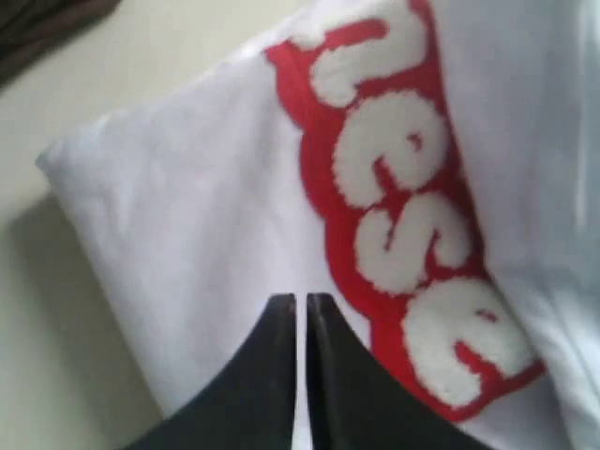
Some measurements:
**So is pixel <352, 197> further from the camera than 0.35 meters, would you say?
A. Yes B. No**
B

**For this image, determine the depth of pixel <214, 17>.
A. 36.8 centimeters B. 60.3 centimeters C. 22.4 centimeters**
C

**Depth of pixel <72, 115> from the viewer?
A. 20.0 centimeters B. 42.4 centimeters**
A

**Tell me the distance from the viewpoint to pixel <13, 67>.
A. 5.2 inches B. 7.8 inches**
B

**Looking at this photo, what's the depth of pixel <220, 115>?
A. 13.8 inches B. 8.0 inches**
B

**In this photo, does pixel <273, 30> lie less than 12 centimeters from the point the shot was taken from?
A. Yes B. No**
B

